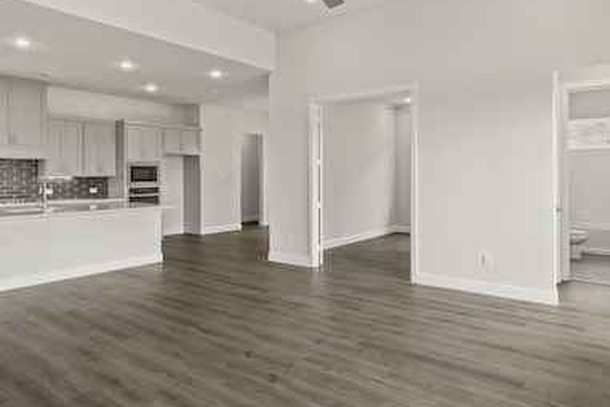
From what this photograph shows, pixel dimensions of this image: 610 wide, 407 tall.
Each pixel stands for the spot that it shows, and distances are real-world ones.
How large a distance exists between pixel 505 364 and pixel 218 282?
11.0 feet

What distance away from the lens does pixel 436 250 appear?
5.11 metres

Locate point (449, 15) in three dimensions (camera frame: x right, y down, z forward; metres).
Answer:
(1.59, -2.08, 4.79)

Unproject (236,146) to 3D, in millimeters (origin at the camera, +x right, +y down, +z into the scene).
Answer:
(-1591, -1353, 10400)

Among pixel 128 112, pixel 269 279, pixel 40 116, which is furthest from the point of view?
pixel 128 112

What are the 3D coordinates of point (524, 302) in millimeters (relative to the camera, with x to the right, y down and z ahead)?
(2155, 947, 4512)

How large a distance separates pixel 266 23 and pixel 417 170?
2.86 meters

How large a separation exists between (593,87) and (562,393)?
11.9ft

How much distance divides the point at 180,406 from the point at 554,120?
13.1 ft

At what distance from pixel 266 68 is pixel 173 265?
10.2 feet

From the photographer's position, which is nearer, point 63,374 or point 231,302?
point 63,374

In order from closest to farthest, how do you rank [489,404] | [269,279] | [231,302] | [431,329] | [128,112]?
[489,404], [431,329], [231,302], [269,279], [128,112]

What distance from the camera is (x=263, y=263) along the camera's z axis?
258 inches

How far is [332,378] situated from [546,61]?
11.6 feet

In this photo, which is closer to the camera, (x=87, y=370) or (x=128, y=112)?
(x=87, y=370)

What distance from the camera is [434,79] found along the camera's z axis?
16.3ft

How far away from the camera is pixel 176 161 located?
32.3 ft

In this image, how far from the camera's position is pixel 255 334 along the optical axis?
376 cm

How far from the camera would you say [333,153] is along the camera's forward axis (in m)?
7.79

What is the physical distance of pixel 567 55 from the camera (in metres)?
4.13

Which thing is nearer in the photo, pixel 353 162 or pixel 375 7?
pixel 375 7

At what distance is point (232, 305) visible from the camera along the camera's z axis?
4568mm

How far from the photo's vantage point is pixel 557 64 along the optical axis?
4.18 metres
